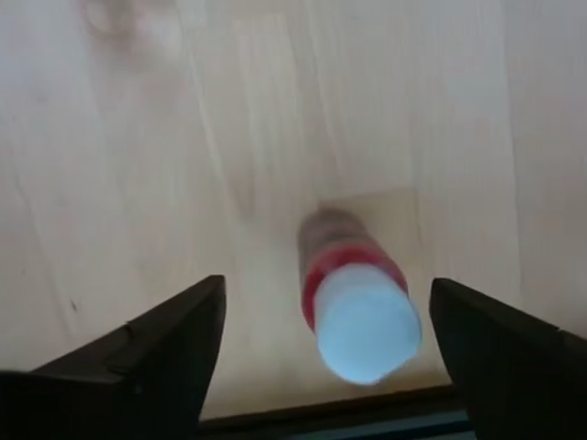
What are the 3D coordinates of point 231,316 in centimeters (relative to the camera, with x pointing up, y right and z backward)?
(-4.9, -3.2, -20.5)

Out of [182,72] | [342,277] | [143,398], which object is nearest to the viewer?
[143,398]

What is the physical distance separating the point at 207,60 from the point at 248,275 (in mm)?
103

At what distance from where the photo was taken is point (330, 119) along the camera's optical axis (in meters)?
0.187

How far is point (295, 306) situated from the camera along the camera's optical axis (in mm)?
204

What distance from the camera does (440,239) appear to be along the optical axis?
0.199 m

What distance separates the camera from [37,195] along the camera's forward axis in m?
0.193

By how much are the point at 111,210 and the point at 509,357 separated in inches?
7.03

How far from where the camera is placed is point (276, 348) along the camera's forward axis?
8.21 inches

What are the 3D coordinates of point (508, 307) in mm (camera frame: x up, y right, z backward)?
(-19, 46, -86)

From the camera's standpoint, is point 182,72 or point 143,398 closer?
point 143,398

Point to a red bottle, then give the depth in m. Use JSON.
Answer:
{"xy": [355, 306], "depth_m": 0.101}

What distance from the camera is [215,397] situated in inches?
8.40

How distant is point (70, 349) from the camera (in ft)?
0.681

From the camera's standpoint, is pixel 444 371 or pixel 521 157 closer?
pixel 521 157

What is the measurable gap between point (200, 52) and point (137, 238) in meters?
0.093

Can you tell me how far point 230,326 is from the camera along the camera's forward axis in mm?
206

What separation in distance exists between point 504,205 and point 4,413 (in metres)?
0.207
